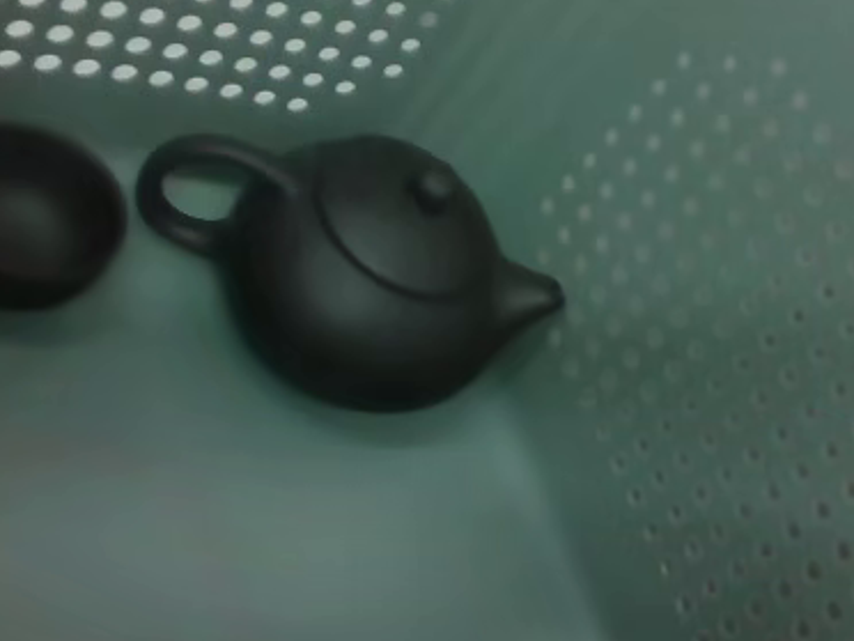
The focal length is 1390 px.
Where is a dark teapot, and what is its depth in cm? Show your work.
Location: (375, 292)
Edge pixels: (251, 148), (467, 383)
Size in the image = sqrt((467 - 251)^2 + (383 - 148)^2) = 319 px
Actual size: about 8.5 cm
Distance from the camera = focal length * actual size / size in the image = 1390 * 8.5 / 319 = 37.0 cm
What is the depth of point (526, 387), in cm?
39.5
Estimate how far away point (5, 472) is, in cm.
31.2
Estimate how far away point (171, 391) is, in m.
0.347
